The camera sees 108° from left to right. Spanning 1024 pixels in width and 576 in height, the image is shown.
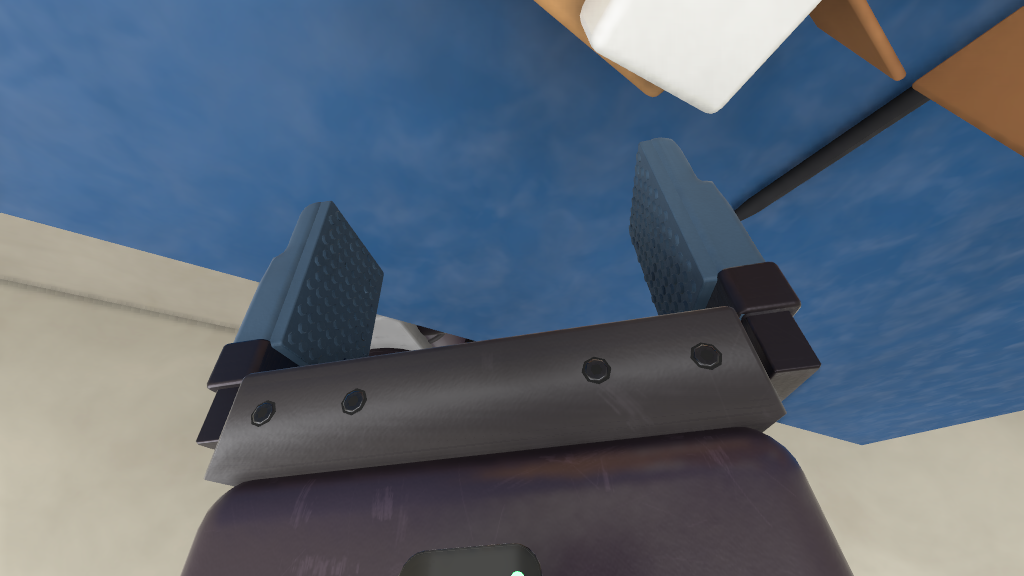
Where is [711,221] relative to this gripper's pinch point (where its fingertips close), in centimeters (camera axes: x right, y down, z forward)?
(5.2, 0.9, -4.4)

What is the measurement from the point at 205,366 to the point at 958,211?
2.18 m

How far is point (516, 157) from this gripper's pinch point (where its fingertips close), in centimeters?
12.0

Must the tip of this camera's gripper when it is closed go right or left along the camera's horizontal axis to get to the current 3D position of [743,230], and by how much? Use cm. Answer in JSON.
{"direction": "right", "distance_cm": 5.8}

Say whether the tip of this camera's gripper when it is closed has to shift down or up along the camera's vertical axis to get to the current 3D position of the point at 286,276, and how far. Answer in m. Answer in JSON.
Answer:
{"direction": "down", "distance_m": 0.021}

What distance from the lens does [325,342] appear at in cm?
10.3

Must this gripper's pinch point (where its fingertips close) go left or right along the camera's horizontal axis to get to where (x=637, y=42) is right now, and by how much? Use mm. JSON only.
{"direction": "right", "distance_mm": 40}

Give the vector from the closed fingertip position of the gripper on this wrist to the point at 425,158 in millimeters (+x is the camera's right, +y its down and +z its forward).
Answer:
(-46, -55, 102)

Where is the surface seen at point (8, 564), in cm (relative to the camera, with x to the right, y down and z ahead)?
(-148.3, 81.5, 110.4)

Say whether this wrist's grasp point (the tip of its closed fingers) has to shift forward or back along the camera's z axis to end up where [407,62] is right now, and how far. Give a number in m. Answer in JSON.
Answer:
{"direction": "forward", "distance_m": 0.058}

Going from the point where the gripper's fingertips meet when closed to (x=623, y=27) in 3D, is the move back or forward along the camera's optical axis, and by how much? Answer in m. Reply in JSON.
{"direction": "back", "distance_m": 0.032}

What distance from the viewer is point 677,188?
0.309 feet

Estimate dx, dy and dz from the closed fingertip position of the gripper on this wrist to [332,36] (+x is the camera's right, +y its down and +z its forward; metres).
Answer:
(-0.077, -0.094, 0.047)

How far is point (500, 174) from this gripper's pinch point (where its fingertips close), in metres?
0.12

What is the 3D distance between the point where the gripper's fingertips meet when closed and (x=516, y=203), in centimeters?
13.9

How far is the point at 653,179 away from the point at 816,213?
27.4cm

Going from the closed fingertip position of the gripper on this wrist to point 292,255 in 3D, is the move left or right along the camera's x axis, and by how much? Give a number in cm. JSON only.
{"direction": "left", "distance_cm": 5.4}

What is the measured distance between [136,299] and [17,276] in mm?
342

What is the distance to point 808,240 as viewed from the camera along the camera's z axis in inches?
12.37

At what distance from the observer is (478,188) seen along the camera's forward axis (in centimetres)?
25.1
